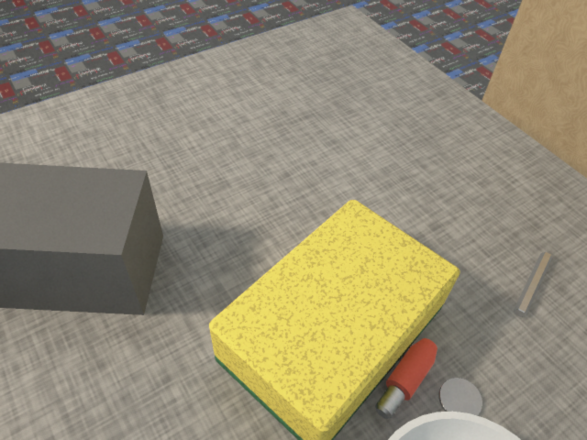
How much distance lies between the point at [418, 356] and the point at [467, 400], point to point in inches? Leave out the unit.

1.2

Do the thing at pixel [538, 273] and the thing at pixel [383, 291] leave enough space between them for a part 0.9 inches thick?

Yes

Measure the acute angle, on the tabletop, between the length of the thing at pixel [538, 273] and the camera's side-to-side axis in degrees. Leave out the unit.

55

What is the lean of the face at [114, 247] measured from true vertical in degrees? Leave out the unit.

90

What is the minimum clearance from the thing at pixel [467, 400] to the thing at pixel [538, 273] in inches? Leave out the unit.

2.0

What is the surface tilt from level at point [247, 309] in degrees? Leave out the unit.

0

